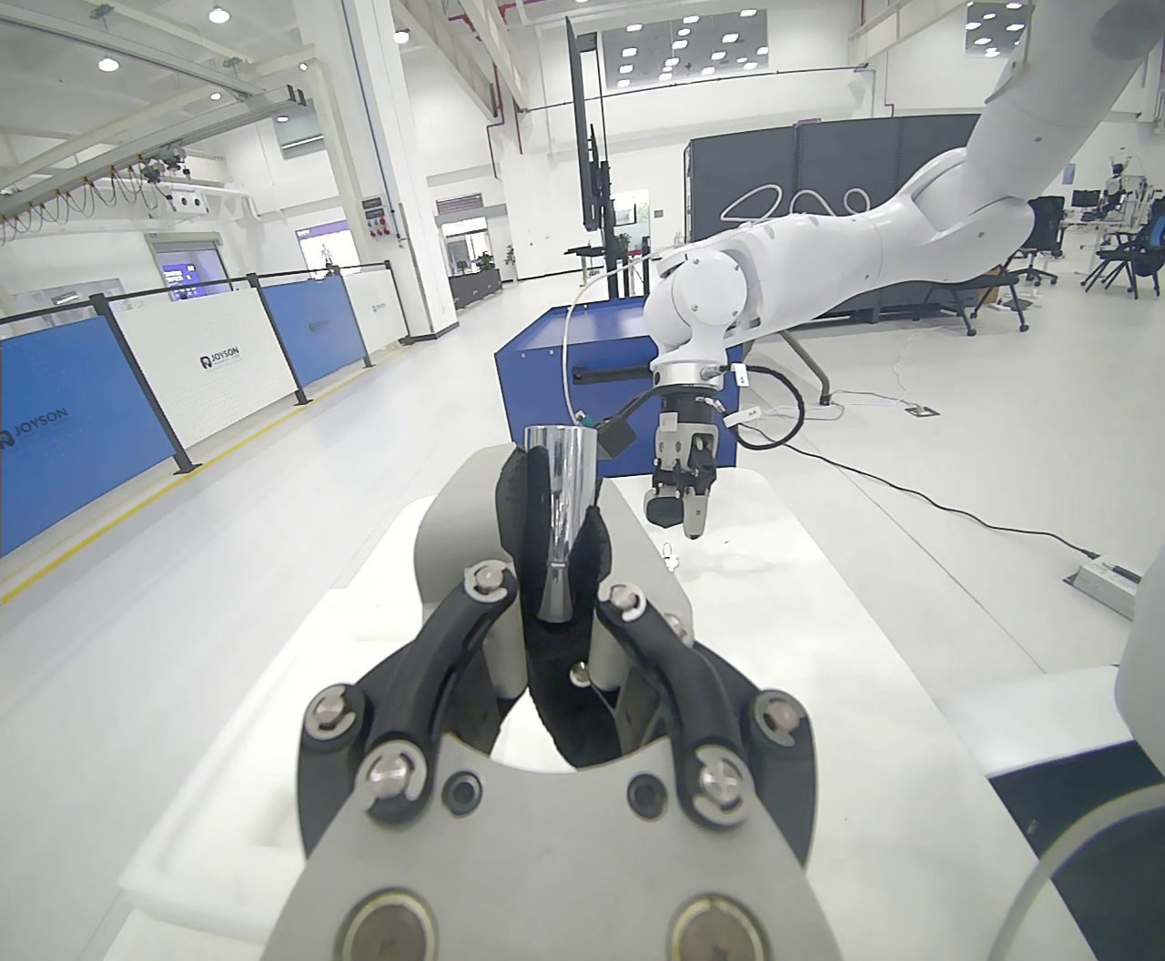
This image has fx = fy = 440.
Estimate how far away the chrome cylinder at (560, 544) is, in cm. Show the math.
True span ~ 5.1 cm
Opposite edges: (560, 425), (560, 622)
Span in the image = 622 - 425 = 197 px
Depth = focal length * true span / span in the image = 440 * 5.1 / 197 = 11.4 cm
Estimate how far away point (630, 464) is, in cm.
79.8
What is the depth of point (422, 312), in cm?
611.7
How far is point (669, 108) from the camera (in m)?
5.781
